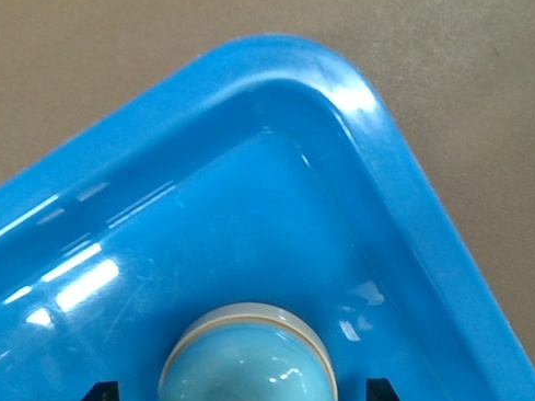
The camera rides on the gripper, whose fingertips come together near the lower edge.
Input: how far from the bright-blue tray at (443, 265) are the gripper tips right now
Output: The fingertips are 0.089 meters from the bright-blue tray at (443, 265).
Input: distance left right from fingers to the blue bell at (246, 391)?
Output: Maybe 0.003 meters right.
